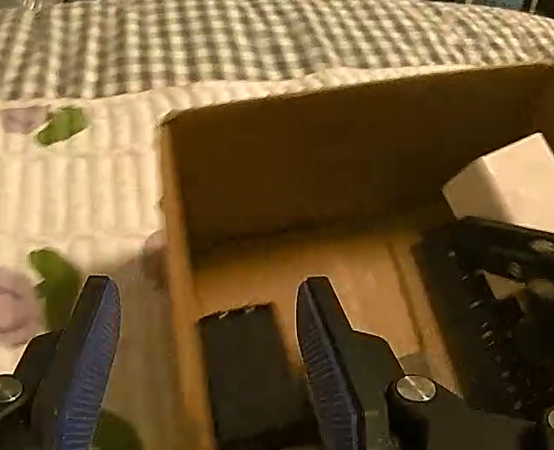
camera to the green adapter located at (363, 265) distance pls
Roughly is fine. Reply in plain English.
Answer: I don't see the green adapter anywhere in the frame.
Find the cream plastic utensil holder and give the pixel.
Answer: I don't see the cream plastic utensil holder anywhere in the frame.
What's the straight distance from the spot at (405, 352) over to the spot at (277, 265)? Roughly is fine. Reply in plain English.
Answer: About 9 cm.
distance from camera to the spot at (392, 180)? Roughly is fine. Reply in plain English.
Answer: Around 30 cm.
